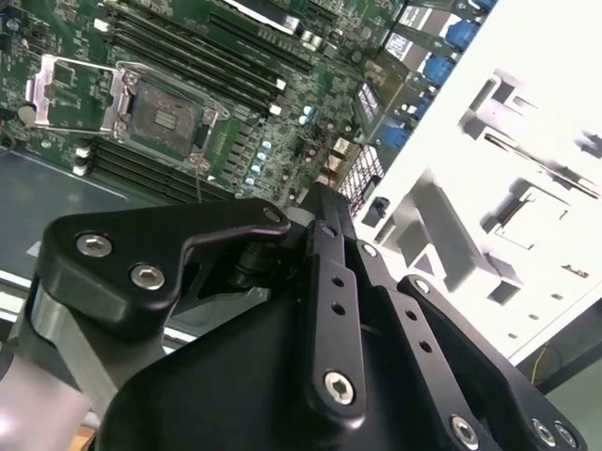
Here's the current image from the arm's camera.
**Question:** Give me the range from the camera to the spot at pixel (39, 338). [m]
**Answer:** The camera is 0.079 meters from the spot at pixel (39, 338).

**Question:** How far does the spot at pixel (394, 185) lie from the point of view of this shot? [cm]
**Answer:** It's 20.0 centimeters away.

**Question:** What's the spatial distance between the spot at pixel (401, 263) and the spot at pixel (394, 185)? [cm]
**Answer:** ~25.6 centimeters

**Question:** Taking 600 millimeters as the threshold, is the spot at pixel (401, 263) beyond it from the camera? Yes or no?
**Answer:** no

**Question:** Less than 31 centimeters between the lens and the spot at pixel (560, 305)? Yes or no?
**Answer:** no

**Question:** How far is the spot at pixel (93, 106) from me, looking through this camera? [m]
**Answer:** The depth is 0.334 meters.

